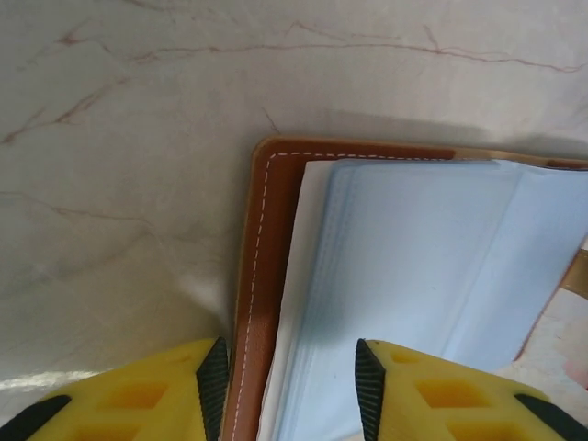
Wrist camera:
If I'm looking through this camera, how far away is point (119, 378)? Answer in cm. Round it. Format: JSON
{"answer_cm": 7}

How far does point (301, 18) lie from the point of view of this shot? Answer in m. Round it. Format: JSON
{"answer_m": 0.07}

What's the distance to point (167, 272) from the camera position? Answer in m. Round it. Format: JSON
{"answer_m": 0.08}

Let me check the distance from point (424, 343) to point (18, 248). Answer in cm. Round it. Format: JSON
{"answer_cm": 12}

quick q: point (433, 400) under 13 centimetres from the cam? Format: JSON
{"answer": true}

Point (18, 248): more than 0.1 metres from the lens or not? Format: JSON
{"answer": false}

